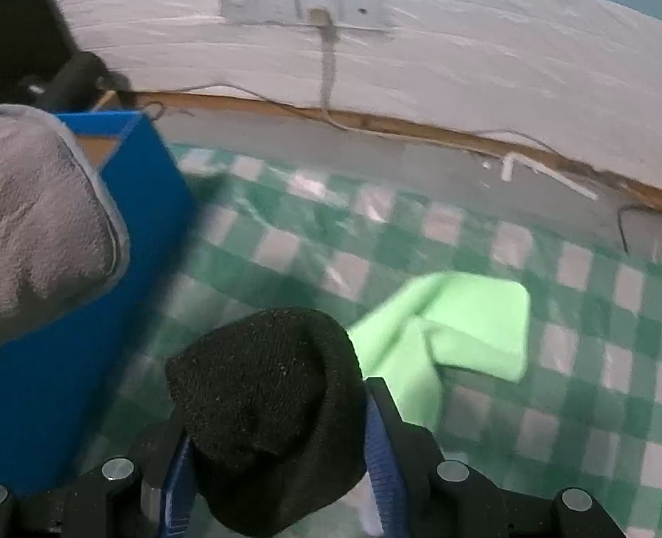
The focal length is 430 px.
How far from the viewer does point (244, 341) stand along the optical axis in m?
0.104

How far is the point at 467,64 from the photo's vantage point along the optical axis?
73.6cm

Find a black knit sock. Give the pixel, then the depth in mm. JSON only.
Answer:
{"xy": [276, 409], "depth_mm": 92}

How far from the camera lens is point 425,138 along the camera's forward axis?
91.0 centimetres

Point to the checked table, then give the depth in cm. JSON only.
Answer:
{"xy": [618, 388], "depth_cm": 28.1}

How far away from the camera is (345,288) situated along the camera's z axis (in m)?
0.332

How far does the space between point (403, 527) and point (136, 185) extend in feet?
0.947

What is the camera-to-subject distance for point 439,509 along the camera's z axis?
0.068 meters

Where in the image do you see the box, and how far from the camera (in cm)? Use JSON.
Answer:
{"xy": [80, 360], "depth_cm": 25.9}

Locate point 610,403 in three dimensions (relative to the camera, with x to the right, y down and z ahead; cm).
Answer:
(22.4, 10.2, 27.7)

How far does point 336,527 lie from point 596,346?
0.789ft

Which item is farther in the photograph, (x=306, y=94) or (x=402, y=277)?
(x=306, y=94)

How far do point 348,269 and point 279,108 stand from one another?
0.753 meters

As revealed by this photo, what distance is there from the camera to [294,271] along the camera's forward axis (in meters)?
0.337

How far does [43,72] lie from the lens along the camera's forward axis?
854mm

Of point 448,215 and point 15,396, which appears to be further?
point 448,215

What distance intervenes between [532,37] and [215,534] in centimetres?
83.4

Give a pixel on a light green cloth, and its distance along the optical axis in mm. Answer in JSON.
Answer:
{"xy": [451, 318], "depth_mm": 313}

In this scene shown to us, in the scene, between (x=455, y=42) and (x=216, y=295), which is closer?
(x=216, y=295)

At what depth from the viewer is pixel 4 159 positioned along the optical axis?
13.0 cm

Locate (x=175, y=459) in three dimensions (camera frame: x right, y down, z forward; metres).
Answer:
(-0.031, 0.039, 0.077)
